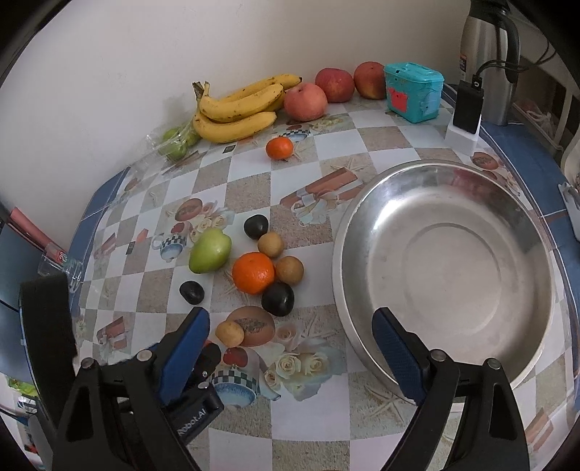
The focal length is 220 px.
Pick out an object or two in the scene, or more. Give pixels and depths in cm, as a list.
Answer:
- steel bowl (450, 170): 18.3 cm
- patterned tablecloth (308, 152): 28.9 cm

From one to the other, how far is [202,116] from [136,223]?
0.241 metres

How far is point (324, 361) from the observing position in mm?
167

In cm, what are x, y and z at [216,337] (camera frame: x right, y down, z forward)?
(-7.2, 8.8, 20.3)

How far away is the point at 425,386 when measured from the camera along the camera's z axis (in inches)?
2.18

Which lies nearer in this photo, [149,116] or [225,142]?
[225,142]

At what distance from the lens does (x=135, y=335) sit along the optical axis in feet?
0.753

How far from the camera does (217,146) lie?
379mm

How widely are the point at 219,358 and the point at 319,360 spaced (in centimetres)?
8.5

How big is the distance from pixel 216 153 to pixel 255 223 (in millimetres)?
210

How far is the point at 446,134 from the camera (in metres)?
0.228

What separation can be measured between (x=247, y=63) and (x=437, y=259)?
1.601ft

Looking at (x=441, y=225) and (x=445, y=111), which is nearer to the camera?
(x=441, y=225)

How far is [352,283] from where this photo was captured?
17.3 centimetres

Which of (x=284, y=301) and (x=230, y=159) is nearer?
(x=284, y=301)

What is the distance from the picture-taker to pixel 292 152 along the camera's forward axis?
0.981 feet

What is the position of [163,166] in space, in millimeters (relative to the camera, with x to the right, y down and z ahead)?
(-284, -187, 421)

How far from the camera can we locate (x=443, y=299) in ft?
0.522
